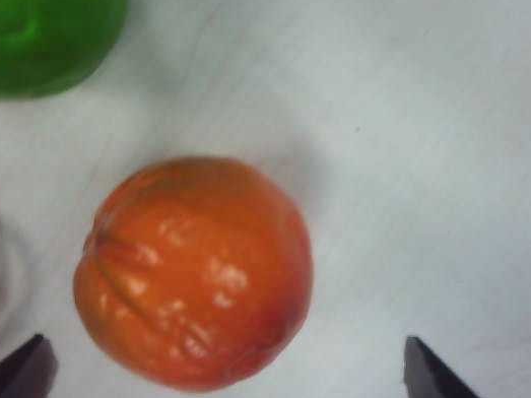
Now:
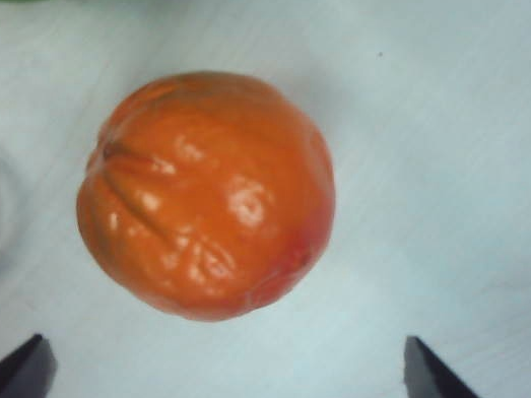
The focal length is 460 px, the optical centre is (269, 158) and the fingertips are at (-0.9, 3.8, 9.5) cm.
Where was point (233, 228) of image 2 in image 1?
[210, 310]
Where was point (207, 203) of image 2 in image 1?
[186, 287]
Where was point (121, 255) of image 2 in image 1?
[110, 335]
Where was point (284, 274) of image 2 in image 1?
[260, 350]
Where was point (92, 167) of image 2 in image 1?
[88, 248]
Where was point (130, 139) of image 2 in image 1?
[118, 228]
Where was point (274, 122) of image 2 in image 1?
[249, 208]
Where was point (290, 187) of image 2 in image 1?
[264, 269]
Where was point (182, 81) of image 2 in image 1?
[168, 170]
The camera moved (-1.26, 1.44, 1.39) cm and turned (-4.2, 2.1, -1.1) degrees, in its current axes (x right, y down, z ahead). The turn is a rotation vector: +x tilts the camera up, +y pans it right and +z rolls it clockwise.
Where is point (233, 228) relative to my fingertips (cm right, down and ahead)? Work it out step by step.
In image 1: (210, 310)
Lens distortion: small
Corrected for the turn = (210, 310) rotated by (4.2, -2.1, 1.1) degrees = (192, 273)
Parallax in y = 273 - 228 = 45 px
Pixels from centre = 273 - 158 = 115 px
Depth = (focal length · move down - pixels from centre · move ahead) / parallax = (460 · 1.44 - 115 · 1.39) / 45 = (662.4 - 159.85) / 45 = 502.55 / 45 = 11.2 cm
Right of the camera = (x - centre x) · depth / focal length = (233 - 269) · 11.2 / 460 = -0.9 cm
Down from the camera = (y - centre y) · depth / focal length = (228 - 158) · 11.2 / 460 = 1.7 cm
Offset = (right, down, depth) - fingertips = (-0.9, 1.7, 11.2) - (-0.9, 3.8, 9.5) = (0.0, -2.1, 1.7) cm
Between the fingers? no
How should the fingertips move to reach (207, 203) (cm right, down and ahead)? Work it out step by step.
In image 1: (186, 287)
Lens distortion: small
Corrected for the turn = (186, 287) rotated by (4.2, -2.1, 1.1) degrees = (168, 250)
Parallax in y = 250 - 203 = 47 px
Pixels from centre = 250 - 158 = 92 px
Depth = (focal length · move down - pixels from centre · move ahead) / parallax = (460 · 1.44 - 92 · 1.39) / 47 = (662.4 - 127.88) / 47 = 534.52 / 47 = 11.4 cm
Right of the camera = (x - centre x) · depth / focal length = (207 - 269) · 11.4 / 460 = -1.5 cm
Down from the camera = (y - centre y) · depth / focal length = (203 - 158) · 11.4 / 460 = 1.1 cm
Offset = (right, down, depth) - fingertips = (-1.5, 1.1, 11.4) - (-0.9, 3.8, 9.5) = (-0.6, -2.7, 1.9) cm
Between the fingers? no
